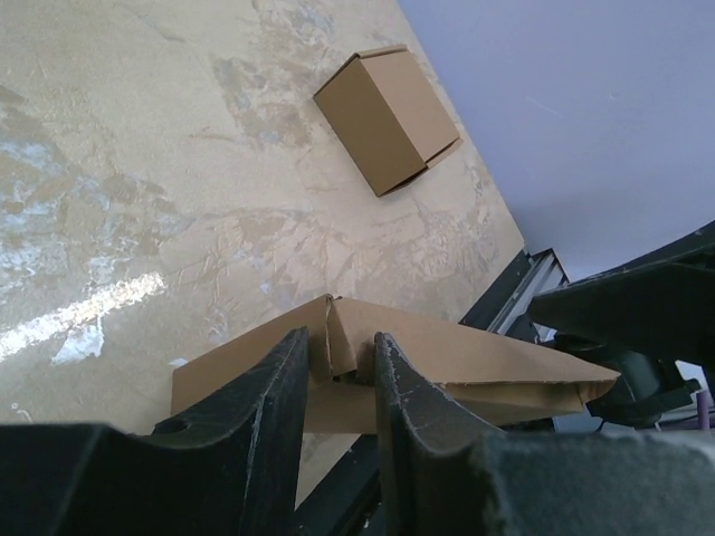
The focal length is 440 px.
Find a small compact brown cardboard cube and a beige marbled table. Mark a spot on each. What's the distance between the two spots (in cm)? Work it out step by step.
Small compact brown cardboard cube: pixel (385, 117), depth: about 37.3 cm
Beige marbled table: pixel (133, 168), depth: about 25.6 cm
Gap in the image plane: about 17.0 cm
Depth gap = 37.3 - 25.6 = 11.7 cm
Straight-line distance = sqrt(gap in the image plane^2 + depth gap^2) = sqrt(17.0^2 + 11.7^2) = 20.6 cm
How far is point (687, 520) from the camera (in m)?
0.03
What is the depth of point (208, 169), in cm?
29.2
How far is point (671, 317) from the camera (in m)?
0.18
